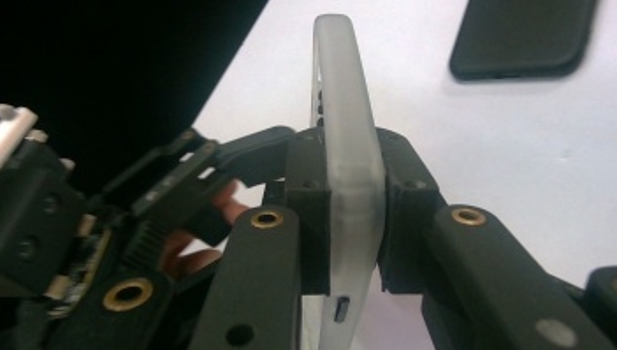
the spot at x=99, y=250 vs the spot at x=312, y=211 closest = spot at x=312, y=211
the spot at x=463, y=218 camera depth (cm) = 7.6
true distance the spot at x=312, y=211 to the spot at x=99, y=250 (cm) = 12.0
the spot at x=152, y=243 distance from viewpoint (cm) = 17.0
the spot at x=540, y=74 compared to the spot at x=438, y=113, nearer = spot at x=540, y=74
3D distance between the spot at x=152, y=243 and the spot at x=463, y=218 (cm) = 13.9
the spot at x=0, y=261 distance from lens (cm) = 13.3
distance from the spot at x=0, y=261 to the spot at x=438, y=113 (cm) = 23.9
